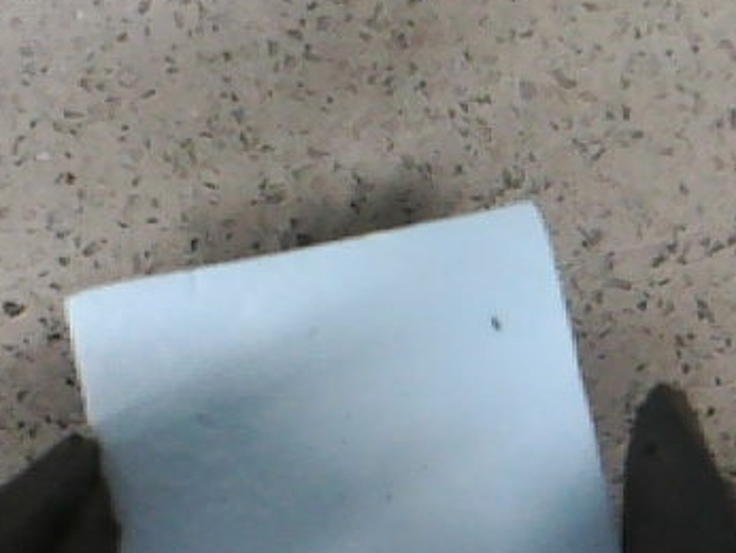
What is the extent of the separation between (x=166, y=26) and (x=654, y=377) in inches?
4.28

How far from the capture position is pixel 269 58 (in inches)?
7.58

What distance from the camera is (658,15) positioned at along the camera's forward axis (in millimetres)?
195

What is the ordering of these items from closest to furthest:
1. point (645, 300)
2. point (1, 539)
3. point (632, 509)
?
1. point (1, 539)
2. point (632, 509)
3. point (645, 300)

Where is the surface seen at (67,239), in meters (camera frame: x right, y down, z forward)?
(-0.053, -0.007, 0.187)

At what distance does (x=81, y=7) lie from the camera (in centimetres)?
19.4

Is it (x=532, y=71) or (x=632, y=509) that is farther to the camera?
(x=532, y=71)

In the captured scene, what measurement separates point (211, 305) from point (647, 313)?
0.096 metres

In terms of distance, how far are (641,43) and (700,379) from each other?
0.206ft

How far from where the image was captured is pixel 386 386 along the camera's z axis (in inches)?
4.67

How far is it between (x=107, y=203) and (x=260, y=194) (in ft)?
0.089

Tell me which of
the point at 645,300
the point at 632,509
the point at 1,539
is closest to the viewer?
the point at 1,539

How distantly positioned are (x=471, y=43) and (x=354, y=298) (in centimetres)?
8.9

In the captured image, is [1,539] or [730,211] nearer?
[1,539]

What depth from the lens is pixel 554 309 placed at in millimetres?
122

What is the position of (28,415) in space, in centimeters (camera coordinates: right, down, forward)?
(-5.8, 2.4, 18.2)

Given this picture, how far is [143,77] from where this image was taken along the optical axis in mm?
192

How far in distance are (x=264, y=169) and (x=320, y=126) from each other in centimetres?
1.3

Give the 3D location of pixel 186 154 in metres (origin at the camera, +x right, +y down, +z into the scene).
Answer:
(-0.033, -0.022, 0.189)

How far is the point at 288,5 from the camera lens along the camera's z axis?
194 mm

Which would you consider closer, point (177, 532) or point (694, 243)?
point (177, 532)

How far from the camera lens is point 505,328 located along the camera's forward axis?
0.121 meters

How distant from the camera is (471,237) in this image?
12.4 cm
